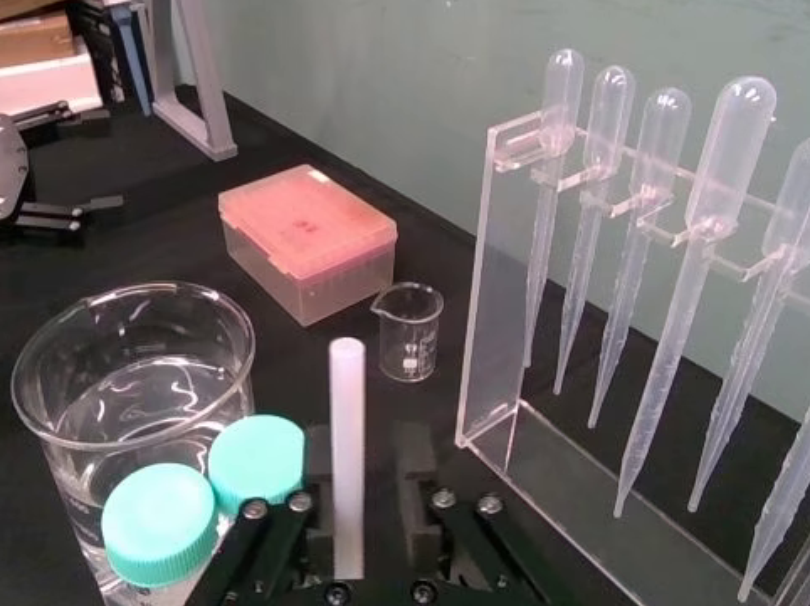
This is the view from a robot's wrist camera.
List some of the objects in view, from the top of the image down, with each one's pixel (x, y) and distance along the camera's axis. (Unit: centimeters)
1. plastic transfer pipette: [563, 76], 24.8 cm
2. plastic transfer pipette: [614, 89], 22.9 cm
3. plastic transfer pipette: [745, 108], 18.5 cm
4. plastic transfer pipette: [666, 114], 21.0 cm
5. pink plastic box: [316, 247], 44.4 cm
6. clear glass beaker: [409, 313], 41.5 cm
7. clear glass beaker: [126, 380], 31.2 cm
8. teal cap: [257, 455], 21.6 cm
9. teal cap: [158, 526], 19.6 cm

